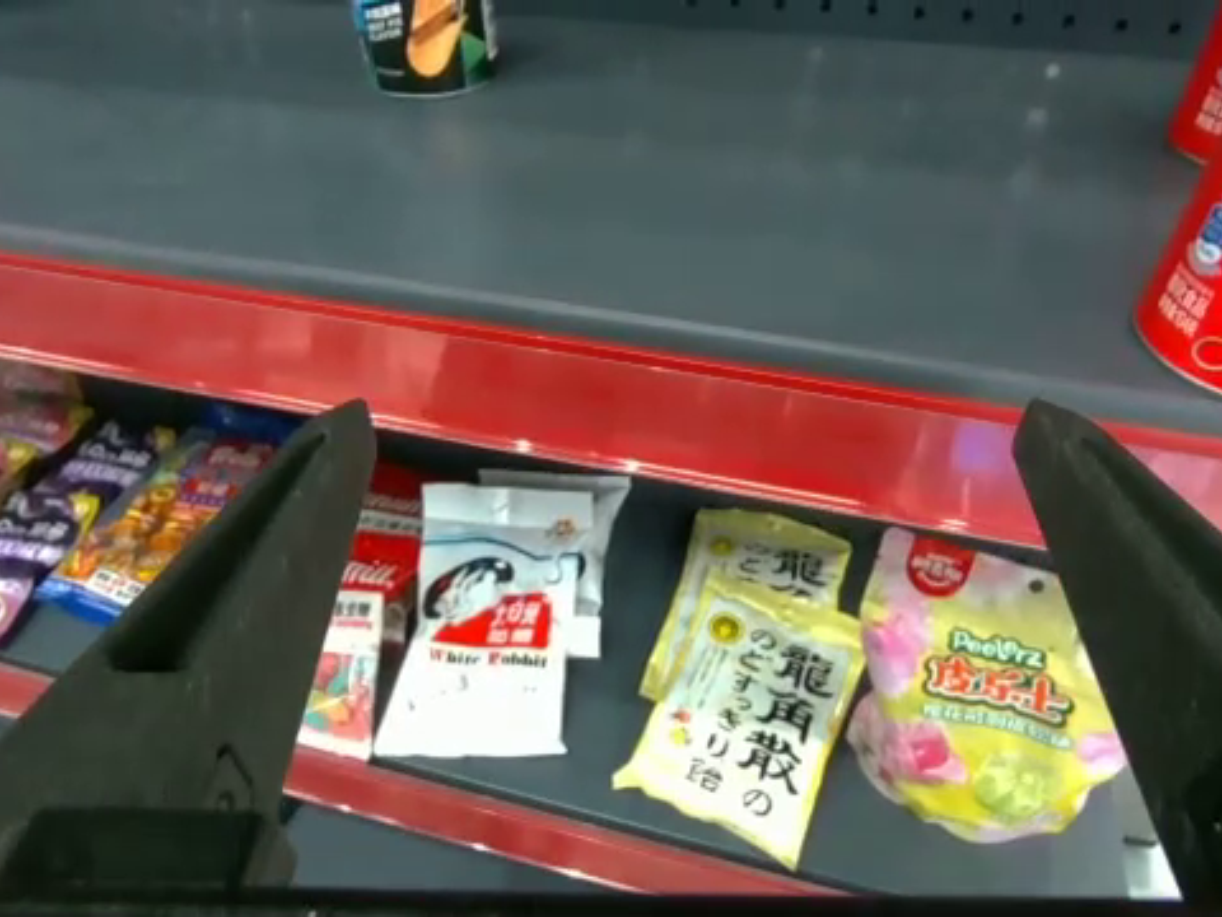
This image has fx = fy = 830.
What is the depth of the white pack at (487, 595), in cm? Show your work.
Actual span ≈ 20.6 cm
Endpoints: (468, 755), (500, 487)
Span in pixels = sqrt((500 - 468)^2 + (755 - 487)^2) = 270 px
Distance = focal length * actual span / span in pixels = 830 * 20.6 / 270 = 63.3 cm
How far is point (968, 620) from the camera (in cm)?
47.5
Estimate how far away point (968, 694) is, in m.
0.497
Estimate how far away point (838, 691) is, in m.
0.611
